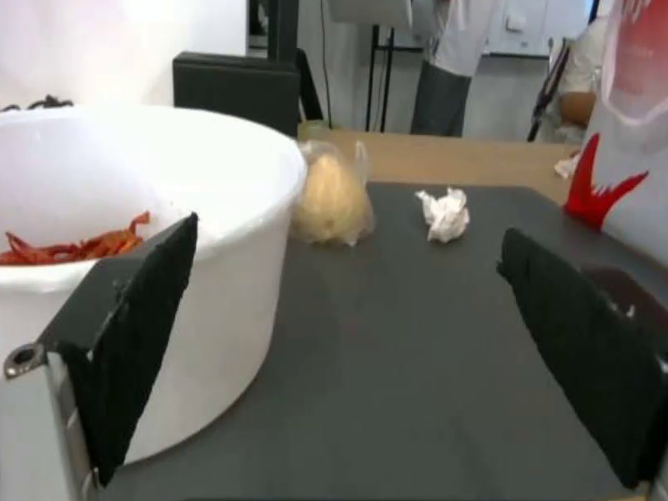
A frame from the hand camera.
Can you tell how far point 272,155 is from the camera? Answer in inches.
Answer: 10.6
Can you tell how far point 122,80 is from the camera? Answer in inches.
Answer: 27.2
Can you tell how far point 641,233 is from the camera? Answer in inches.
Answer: 16.7
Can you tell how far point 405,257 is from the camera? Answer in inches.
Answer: 14.9
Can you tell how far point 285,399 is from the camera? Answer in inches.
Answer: 9.0
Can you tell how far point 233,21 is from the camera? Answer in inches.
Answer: 27.4
